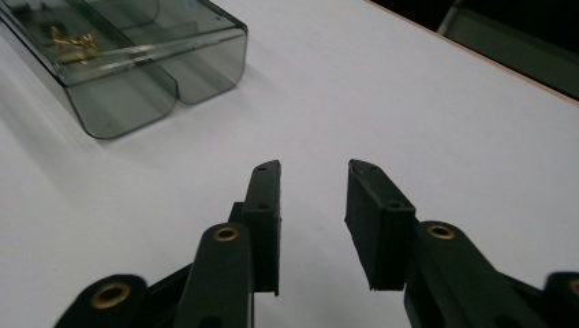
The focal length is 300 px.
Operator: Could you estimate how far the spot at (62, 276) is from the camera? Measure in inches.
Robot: Estimated at 5.1 in.
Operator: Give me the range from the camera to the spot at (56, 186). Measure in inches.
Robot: 6.2 in, roughly.
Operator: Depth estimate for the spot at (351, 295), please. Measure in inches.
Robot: Depth: 5.8 in.
